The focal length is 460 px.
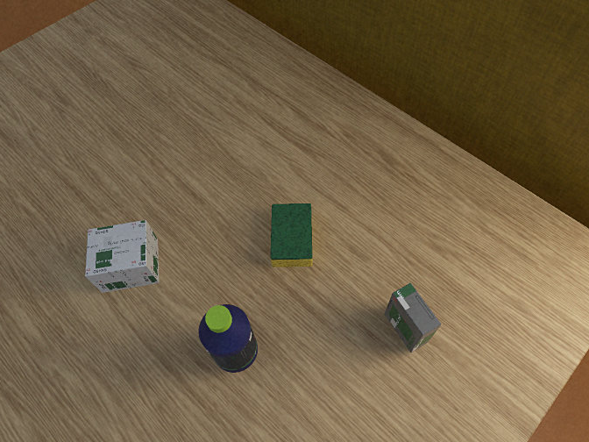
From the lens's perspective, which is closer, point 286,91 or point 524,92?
point 524,92

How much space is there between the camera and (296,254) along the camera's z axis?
0.718 meters

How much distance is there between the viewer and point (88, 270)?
0.683 metres

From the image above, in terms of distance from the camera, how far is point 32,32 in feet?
7.427

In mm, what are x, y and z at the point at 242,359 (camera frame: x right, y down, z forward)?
(-70, 185, 620)

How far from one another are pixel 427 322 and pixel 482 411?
0.153m

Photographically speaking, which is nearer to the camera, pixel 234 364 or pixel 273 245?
pixel 234 364

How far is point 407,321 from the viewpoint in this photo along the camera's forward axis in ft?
2.043

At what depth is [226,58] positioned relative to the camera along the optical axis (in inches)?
39.48

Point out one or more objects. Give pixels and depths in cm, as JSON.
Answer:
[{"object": "bottle", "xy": [228, 338], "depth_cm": 56.8}, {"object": "sponge", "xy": [291, 235], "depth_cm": 73.6}, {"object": "box", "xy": [411, 317], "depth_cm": 60.5}]

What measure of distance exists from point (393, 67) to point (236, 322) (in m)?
0.612

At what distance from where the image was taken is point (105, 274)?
2.248ft

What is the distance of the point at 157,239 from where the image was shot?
2.544ft

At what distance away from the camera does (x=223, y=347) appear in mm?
572

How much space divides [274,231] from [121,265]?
0.236 metres

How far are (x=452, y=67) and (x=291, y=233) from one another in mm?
413

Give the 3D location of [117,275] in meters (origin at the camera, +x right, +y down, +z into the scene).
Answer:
(-0.265, 0.082, 0.694)

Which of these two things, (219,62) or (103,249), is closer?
(103,249)
